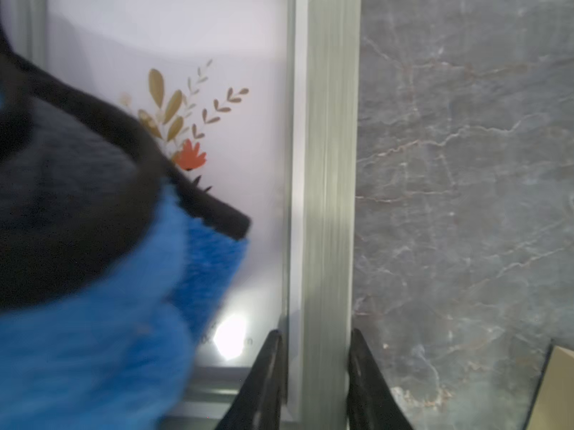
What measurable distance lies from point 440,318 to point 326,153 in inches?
3.25

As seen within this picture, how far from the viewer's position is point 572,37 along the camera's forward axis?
0.087m

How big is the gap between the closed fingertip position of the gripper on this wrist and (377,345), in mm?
27

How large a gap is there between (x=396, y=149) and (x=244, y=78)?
6.8 cm

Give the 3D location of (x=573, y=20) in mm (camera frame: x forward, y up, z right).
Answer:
(87, 74, 118)

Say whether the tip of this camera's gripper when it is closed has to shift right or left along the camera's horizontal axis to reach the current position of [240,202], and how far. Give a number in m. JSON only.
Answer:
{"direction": "left", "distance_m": 0.032}

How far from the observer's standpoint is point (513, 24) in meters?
0.090

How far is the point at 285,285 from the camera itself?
0.318ft

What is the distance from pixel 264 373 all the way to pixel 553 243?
125 mm

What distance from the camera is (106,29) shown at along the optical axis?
10.7cm

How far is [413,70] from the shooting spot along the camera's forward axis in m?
0.095

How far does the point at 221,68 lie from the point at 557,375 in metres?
0.182

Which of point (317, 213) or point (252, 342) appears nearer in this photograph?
point (317, 213)

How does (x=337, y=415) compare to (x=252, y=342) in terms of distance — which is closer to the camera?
(x=337, y=415)

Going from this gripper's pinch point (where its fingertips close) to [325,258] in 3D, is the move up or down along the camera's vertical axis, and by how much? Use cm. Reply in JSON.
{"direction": "up", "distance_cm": 3.6}

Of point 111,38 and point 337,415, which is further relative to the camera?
point 111,38

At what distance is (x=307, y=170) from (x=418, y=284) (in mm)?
67

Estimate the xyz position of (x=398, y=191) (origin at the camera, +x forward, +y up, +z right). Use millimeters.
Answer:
(98, 9, 47)

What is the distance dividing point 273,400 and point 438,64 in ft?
0.431

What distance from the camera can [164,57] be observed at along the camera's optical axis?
0.104 metres

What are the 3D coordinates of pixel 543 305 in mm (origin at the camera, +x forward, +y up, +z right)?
(94, -36, 110)

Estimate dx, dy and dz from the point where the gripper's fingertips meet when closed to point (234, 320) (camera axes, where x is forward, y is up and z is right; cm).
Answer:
(1.0, 0.9, -3.5)

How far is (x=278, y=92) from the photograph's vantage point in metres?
0.098

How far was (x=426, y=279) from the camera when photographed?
9.9 cm

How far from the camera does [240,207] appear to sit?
102 millimetres
